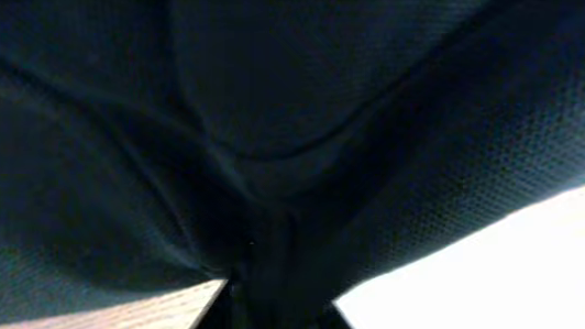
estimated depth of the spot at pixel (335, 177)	9 centimeters.
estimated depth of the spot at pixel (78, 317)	10 centimeters.
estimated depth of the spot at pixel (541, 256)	11 centimeters.
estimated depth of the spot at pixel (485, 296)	12 centimeters.
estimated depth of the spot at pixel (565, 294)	13 centimeters.
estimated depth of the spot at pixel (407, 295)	12 centimeters.
